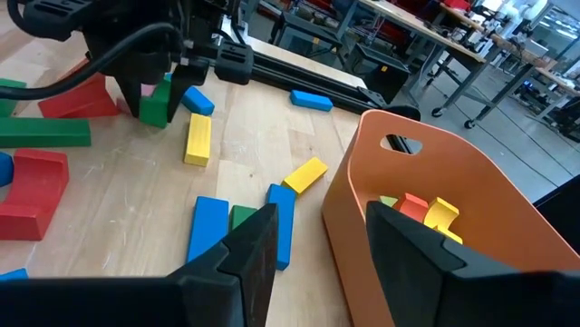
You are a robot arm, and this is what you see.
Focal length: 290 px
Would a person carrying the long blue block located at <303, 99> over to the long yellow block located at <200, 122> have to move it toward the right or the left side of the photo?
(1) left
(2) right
1
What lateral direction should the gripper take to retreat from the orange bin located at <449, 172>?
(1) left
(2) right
1
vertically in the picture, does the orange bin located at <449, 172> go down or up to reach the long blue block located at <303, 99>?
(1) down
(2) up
2
